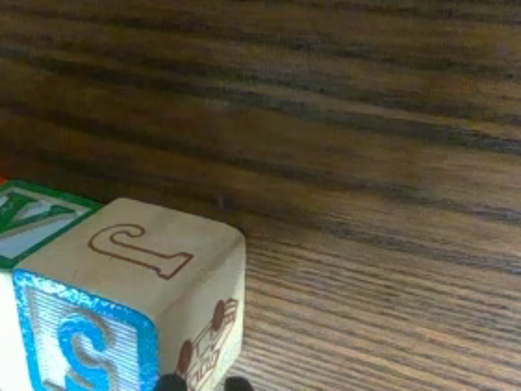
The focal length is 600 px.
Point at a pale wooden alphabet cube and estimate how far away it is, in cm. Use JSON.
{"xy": [128, 288], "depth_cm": 9.5}
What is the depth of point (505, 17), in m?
0.078
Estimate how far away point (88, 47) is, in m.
0.115
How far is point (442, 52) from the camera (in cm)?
8.4
